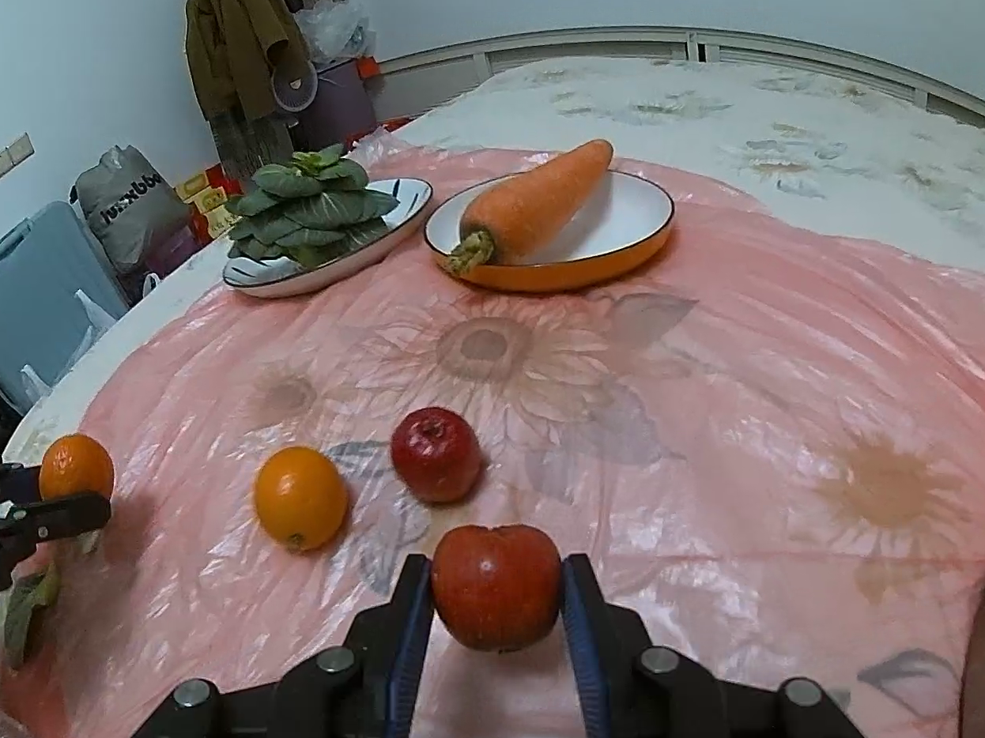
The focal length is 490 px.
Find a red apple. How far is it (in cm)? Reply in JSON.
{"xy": [496, 595], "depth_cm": 10.2}
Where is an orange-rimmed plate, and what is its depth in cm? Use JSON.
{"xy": [621, 227], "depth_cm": 28.9}
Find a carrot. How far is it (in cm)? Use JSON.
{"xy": [538, 200], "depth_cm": 27.1}
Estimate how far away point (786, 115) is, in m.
0.489
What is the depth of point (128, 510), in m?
0.211
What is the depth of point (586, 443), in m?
0.188
